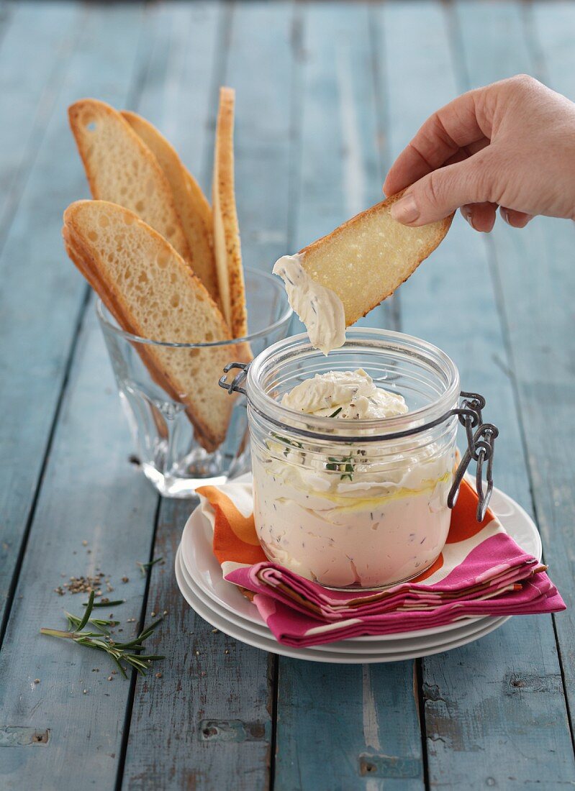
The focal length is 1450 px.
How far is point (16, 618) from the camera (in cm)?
70.8
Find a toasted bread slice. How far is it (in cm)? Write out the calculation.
Location: (156, 308)
Endpoints: (87, 200), (225, 433)
Apparent span = sqrt((225 - 87)**2 + (433 - 200)**2) = 271 px
Real span ~ 14.3 cm
Distance = focal length * real span / apparent span = 1450 * 14.3 / 271 = 76.5 cm
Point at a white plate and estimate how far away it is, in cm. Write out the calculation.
Location: (250, 615)
Endpoints: (193, 579), (538, 551)
Apparent span = sqrt((538 - 193)**2 + (579 - 551)**2) = 346 px
Real span ~ 16.7 cm
Distance = focal length * real span / apparent span = 1450 * 16.7 / 346 = 70.0 cm
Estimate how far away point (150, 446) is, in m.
0.816
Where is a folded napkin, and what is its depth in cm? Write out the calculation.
Location: (387, 610)
Endpoints: (222, 569), (555, 588)
Apparent span = sqrt((555 - 222)**2 + (588 - 569)**2) = 334 px
Real span ~ 15.1 cm
Distance = focal length * real span / apparent span = 1450 * 15.1 / 334 = 65.6 cm
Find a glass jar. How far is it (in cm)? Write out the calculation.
Location: (355, 464)
Endpoints: (345, 587), (362, 331)
Apparent span = sqrt((362 - 345)**2 + (587 - 331)**2) = 257 px
Real span ~ 11.8 cm
Distance = focal length * real span / apparent span = 1450 * 11.8 / 257 = 66.6 cm
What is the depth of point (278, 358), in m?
0.706
